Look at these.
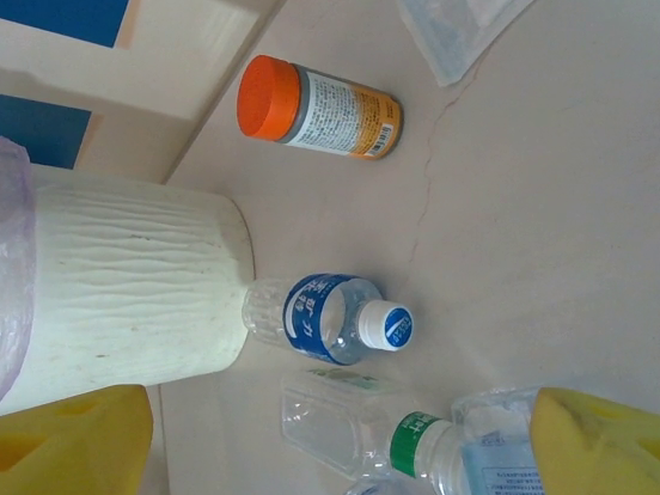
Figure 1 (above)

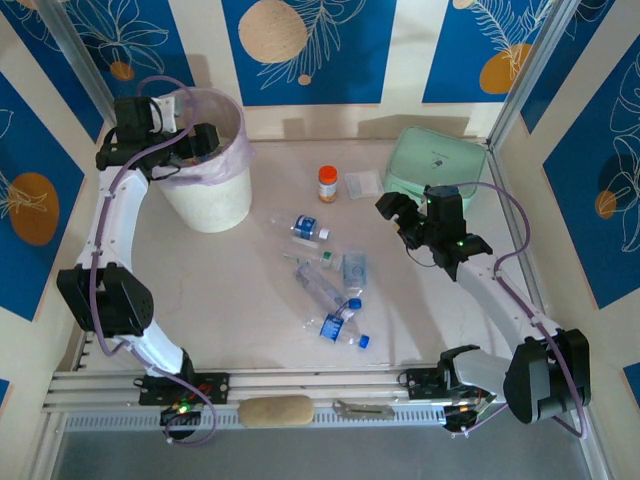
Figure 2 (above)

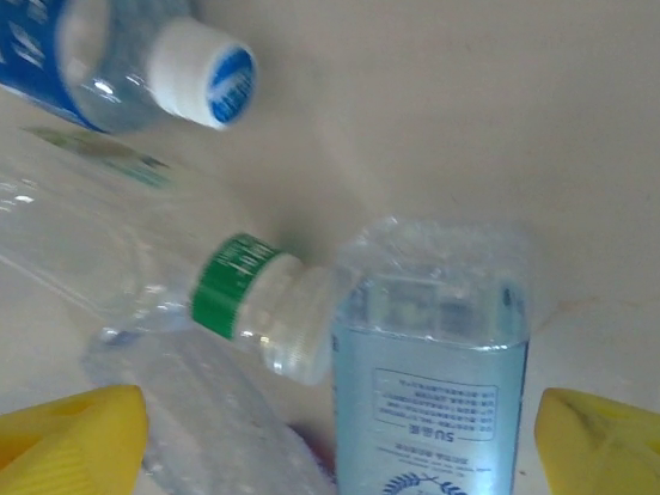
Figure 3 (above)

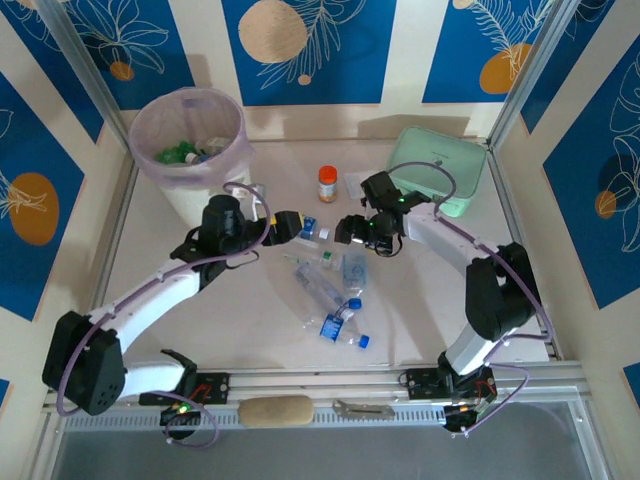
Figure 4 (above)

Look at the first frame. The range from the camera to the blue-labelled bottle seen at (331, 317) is 0.315m.
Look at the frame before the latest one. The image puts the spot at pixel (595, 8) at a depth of 0.132m.
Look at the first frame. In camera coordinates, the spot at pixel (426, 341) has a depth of 0.317m.
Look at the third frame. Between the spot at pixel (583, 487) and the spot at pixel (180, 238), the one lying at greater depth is the spot at pixel (180, 238).
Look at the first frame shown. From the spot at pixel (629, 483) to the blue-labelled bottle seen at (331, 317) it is 0.253m.
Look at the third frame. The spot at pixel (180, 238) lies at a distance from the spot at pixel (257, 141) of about 0.053m.
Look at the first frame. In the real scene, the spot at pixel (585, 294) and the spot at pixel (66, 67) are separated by 0.598m, point to point.
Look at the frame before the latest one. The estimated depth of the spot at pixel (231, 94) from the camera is 0.155m.
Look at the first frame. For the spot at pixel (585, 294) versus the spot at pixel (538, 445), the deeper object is the spot at pixel (585, 294).
